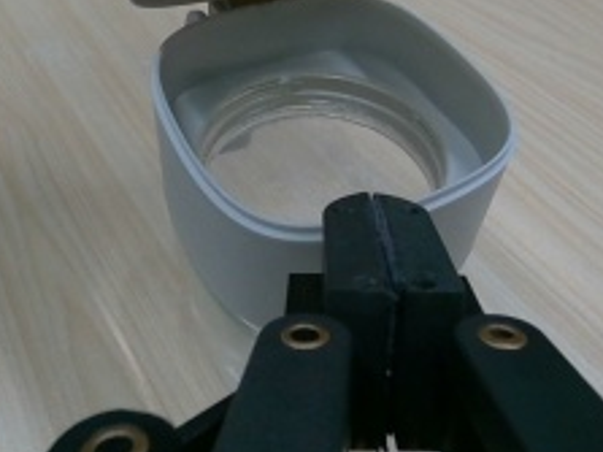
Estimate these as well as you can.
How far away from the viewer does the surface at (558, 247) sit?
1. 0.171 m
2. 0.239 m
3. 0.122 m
2
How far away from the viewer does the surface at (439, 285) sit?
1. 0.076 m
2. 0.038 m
1
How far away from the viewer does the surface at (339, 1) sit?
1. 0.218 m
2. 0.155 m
2
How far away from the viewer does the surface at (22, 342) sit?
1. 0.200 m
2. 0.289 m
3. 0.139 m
1
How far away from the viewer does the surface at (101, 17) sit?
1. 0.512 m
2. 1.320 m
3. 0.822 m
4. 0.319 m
4
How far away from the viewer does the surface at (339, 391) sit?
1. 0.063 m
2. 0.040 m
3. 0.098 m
1
